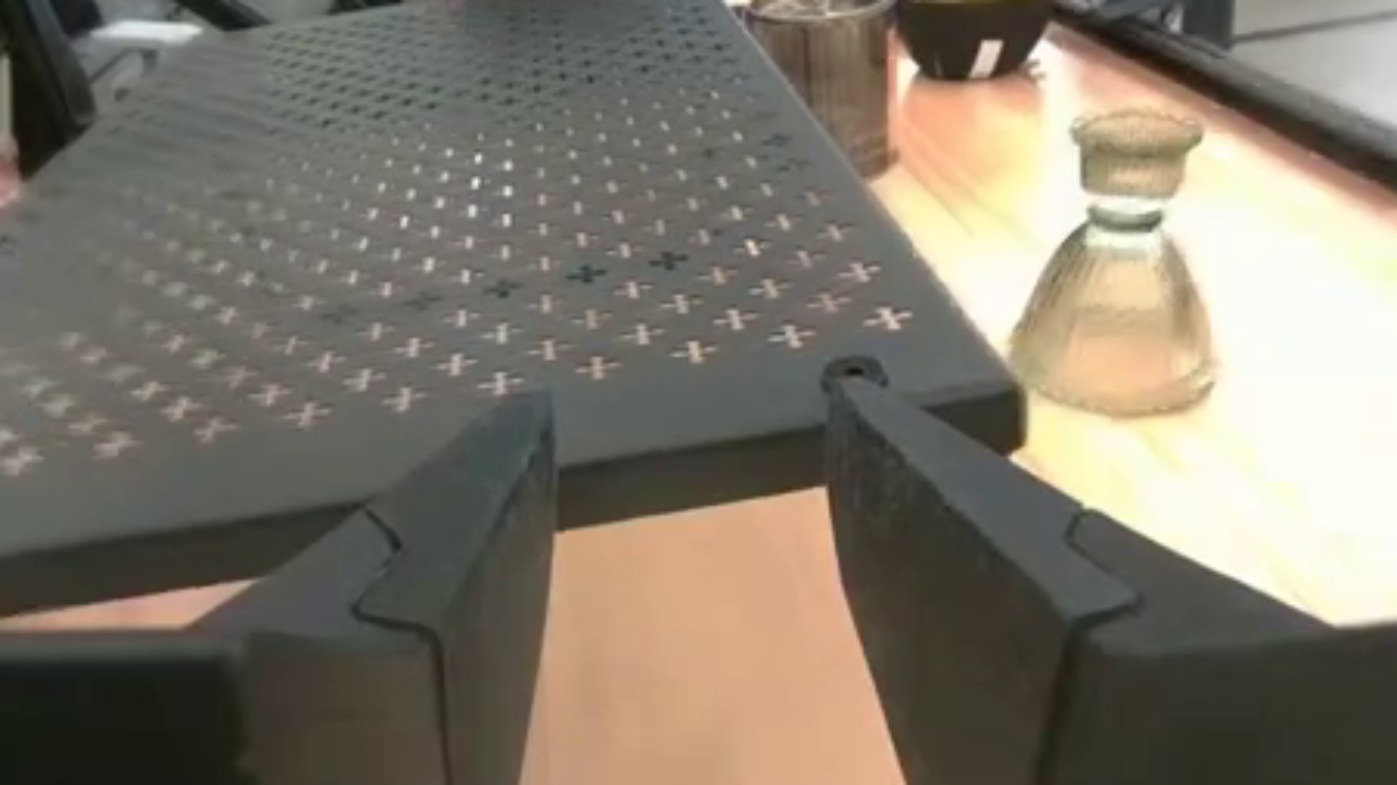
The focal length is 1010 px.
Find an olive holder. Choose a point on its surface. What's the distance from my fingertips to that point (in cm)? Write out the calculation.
Where the fingertips would meet: at (701, 423), depth ≈ 10.9 cm
Olive holder: at (1119, 311), depth ≈ 34.1 cm
Forward = object depth - fingertip depth = 34.1 - 10.9 = 23.2 cm
Right of the fingertips ≈ 16.5 cm
Down from the fingertips ≈ 0.2 cm
Total distance = sqrt(forward^2 + right^2 + down^2) = sqrt(23.2^2 + 16.5^2 + 0.2^2) = 28.5 cm
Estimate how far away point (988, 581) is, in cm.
7.0
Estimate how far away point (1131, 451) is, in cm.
31.9
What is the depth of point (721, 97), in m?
0.27
